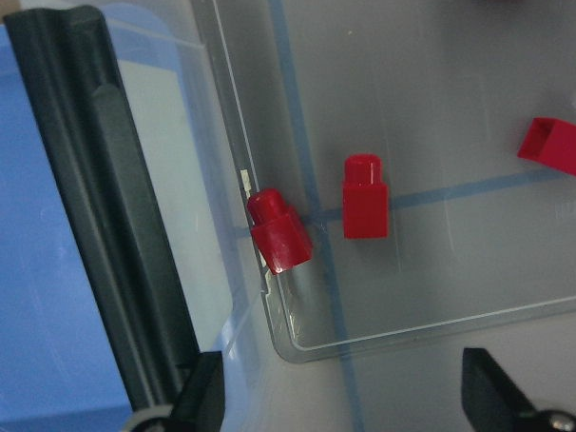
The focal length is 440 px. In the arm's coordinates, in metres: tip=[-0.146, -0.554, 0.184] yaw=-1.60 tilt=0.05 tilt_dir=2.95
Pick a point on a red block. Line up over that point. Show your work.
Red block: at (364, 189)
Spot straight below the gripper: (325, 238)
Gap right in the picture ≈ 0.026 m
Gap up in the picture ≈ 0.044 m
Picture right, in the arm's axes = (cos(yaw), sin(yaw)) = (cos(-1.60), sin(-1.60)) = (-0.029, -1.000)
Picture up, in the arm's axes = (-sin(yaw), cos(yaw)) = (1.000, -0.029)
Move = gap right · picture right + gap up · picture up = 0.026 · (-0.029, -1.000) + 0.044 · (1.000, -0.029) = (0.043, -0.027) m
Goal = tip + move = (-0.146, -0.554) + (0.043, -0.027) = (-0.103, -0.581) m
Distance to move = √(0.043² + (-0.027)²) = 0.051 m
Lined up already (within 0.02 m)? 0.051 ≥ 0.02, so no
